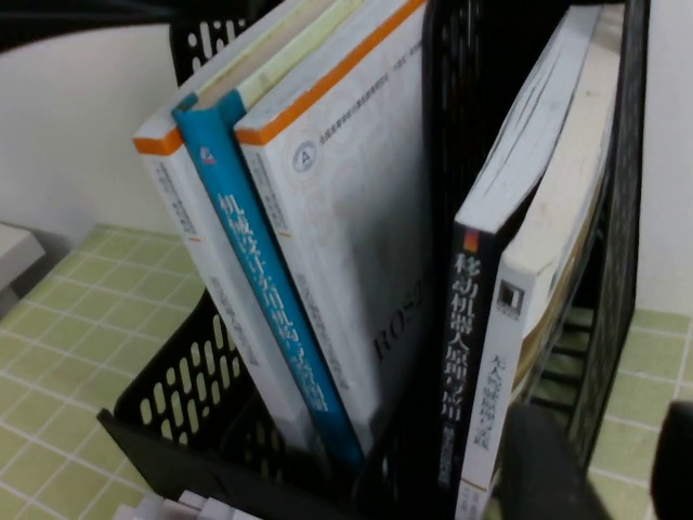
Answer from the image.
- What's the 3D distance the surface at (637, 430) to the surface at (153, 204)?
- 20.5 in
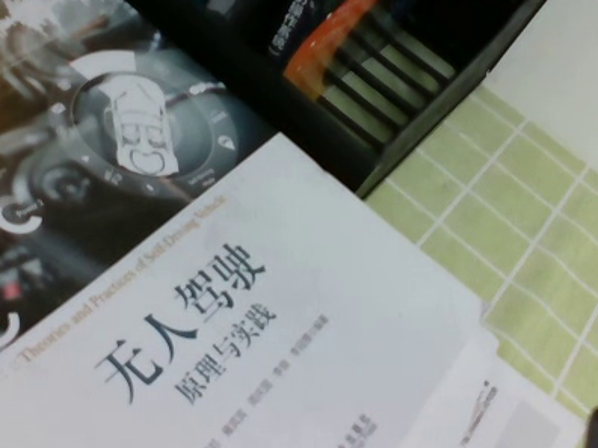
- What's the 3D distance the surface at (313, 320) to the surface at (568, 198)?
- 11.1 in
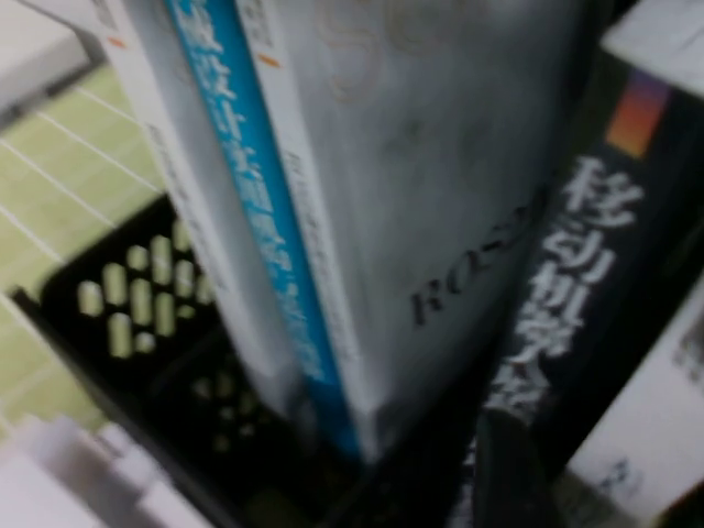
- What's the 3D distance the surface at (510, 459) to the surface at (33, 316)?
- 10.0 in
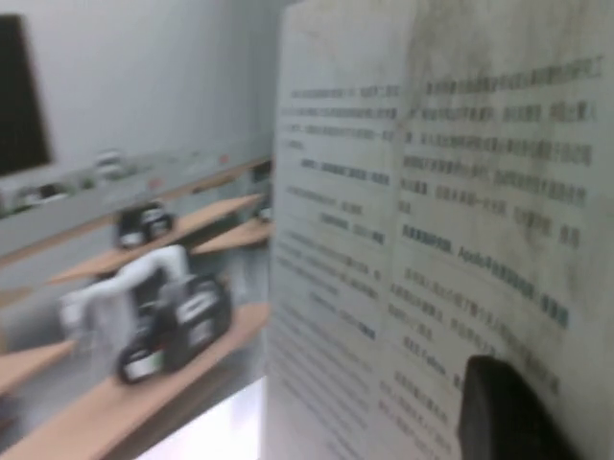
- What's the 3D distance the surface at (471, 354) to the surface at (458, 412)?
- 0.5 in
